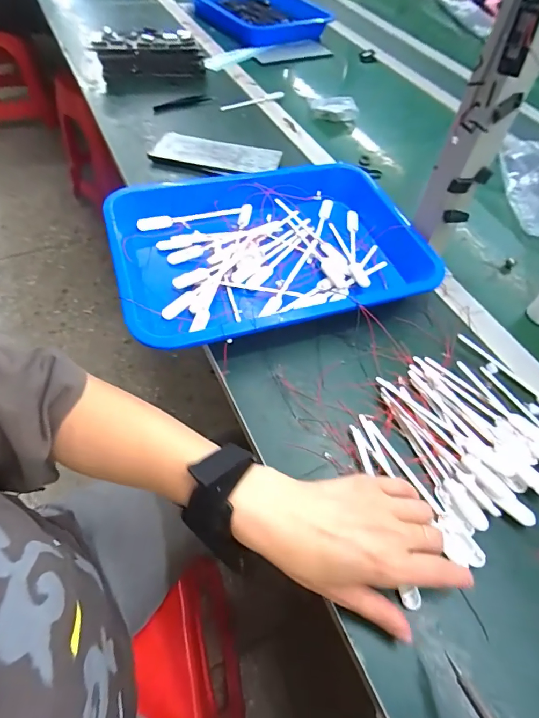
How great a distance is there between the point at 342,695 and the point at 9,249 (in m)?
1.699

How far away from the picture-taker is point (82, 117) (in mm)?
1340

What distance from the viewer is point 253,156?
63.0cm

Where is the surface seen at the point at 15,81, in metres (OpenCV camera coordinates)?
(-1.269, -1.390, 2.003)

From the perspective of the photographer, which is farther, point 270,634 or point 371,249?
point 270,634

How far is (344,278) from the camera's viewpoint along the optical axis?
494mm

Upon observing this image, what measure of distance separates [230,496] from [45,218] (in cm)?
168.4

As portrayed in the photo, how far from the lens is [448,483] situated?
356mm

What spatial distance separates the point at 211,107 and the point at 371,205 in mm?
397

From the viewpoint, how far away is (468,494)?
0.350 m

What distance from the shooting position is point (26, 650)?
0.227 m

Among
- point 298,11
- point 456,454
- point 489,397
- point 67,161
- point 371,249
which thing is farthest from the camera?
point 67,161

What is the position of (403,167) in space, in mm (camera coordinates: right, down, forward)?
(267, -383, 799)

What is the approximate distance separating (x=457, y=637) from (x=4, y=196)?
2.006 meters

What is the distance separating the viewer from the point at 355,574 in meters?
0.264

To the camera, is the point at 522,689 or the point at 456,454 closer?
the point at 522,689

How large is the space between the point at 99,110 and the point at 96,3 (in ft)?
2.539

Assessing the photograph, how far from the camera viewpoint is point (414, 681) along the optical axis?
0.287 meters

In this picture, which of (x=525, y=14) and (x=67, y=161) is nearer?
(x=525, y=14)

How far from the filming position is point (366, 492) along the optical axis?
29.5 cm

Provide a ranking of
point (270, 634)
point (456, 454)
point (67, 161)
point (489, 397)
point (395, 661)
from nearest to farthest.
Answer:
point (395, 661), point (456, 454), point (489, 397), point (270, 634), point (67, 161)

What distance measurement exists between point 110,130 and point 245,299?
1.478 feet

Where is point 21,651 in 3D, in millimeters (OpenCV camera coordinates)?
(-139, 164, 225)
